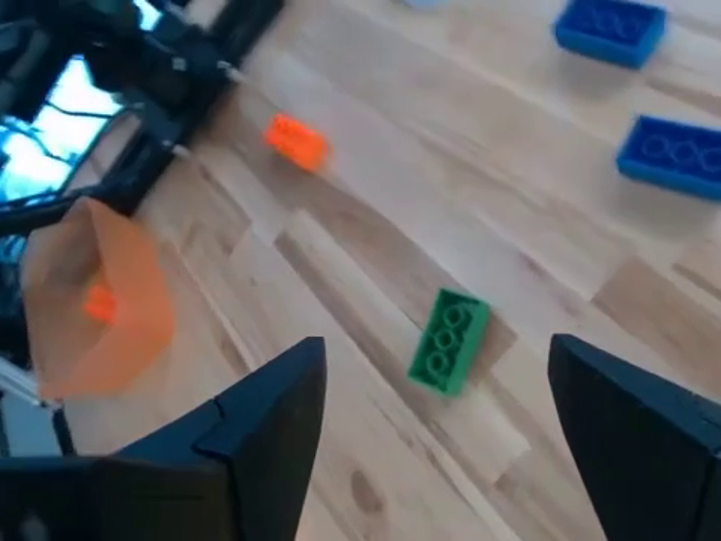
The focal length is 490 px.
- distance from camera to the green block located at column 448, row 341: 31.6 centimeters
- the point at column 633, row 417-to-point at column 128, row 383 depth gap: 44.4 centimeters
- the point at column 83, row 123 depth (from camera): 73.4 centimeters
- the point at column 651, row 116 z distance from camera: 29.6 centimeters
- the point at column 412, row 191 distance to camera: 38.4 centimeters
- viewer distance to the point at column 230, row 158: 52.7 centimeters
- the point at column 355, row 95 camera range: 44.9 centimeters
